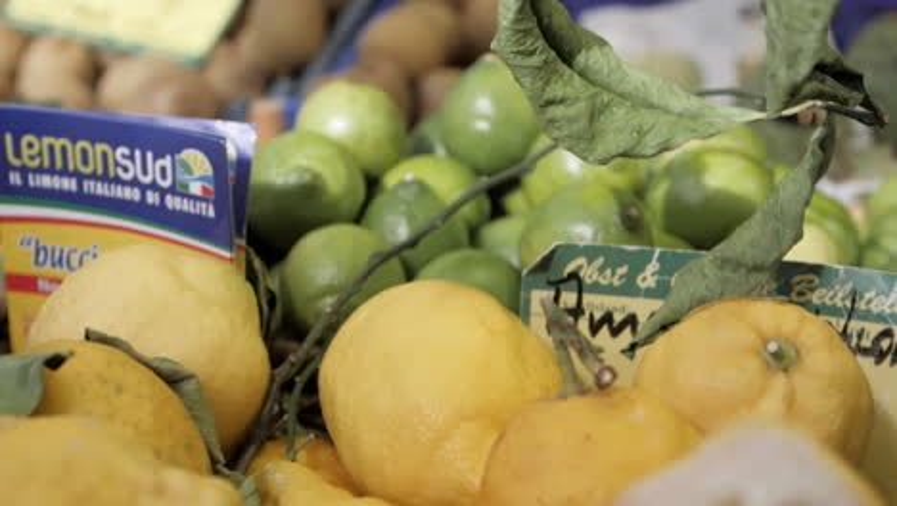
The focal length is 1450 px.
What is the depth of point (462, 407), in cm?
45.6
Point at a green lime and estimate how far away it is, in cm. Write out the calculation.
Position in the image: (585, 221)
Edge pixels: (524, 230), (643, 211)
Size in the image = √((643 − 524)² + (230 − 211)²) = 121 px
Physical size ≈ 5.4 cm
Distance = focal length × physical size ÷ size in the image = 1450 × 5.4 ÷ 121 = 64.7 cm
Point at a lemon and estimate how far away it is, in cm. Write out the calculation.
Position in the image: (171, 322)
Edge pixels: (73, 273), (269, 370)
Size in the image = √((269 − 73)² + (370 − 273)²) = 219 px
Physical size ≈ 7.8 cm
Distance = focal length × physical size ÷ size in the image = 1450 × 7.8 ÷ 219 = 51.6 cm
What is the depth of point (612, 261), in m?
0.562
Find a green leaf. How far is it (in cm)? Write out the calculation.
Position in the image: (746, 246)
Edge pixels: (631, 355), (834, 135)
Size in the image = √((834 − 631)² + (355 − 135)²) = 299 px
Physical size ≈ 10.3 cm
Distance = focal length × physical size ÷ size in the image = 1450 × 10.3 ÷ 299 = 49.9 cm
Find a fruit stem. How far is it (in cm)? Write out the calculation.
Position in the image: (579, 345)
Edge pixels: (543, 298), (598, 388)
Size in the image = √((598 − 543)² + (388 − 298)²) = 105 px
Physical size ≈ 3.2 cm
Distance = focal length × physical size ÷ size in the image = 1450 × 3.2 ÷ 105 = 44.2 cm
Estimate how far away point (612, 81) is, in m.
0.499
